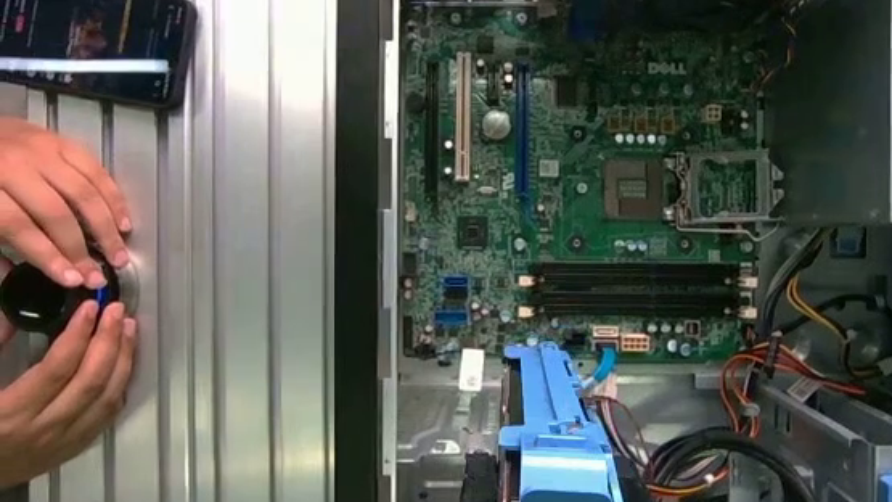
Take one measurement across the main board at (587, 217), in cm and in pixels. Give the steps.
Actual span ≈ 22.0 cm
Edges: (586, 351), (589, 27)
Span in pixels = sqrt((589 - 586)^2 + (351 - 27)^2) = 324 px
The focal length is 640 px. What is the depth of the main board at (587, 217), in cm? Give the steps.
Distance from the camera = focal length * actual span / span in pixels = 640 * 22.0 / 324 = 43.5 cm
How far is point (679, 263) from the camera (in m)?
0.436
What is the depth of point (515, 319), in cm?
43.6
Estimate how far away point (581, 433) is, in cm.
15.2
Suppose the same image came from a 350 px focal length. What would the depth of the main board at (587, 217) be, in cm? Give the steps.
Distance from the camera = focal length * actual span / span in pixels = 350 * 22.0 / 324 = 23.8 cm
